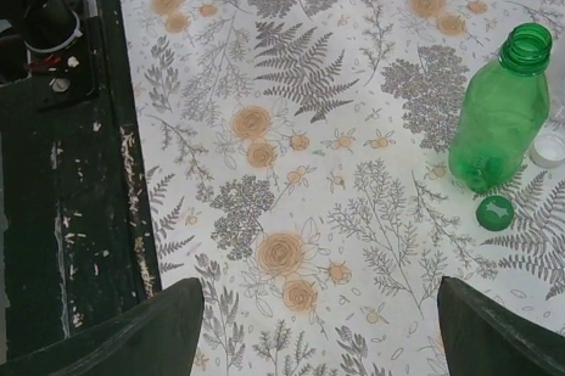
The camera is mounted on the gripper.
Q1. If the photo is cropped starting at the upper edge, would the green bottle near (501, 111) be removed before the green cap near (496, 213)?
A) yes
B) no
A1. A

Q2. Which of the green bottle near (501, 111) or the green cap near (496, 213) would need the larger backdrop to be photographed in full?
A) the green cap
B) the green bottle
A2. B

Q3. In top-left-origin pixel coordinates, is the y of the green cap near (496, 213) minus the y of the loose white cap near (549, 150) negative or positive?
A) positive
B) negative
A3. A

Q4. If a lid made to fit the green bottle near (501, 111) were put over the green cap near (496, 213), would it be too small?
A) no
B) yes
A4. A

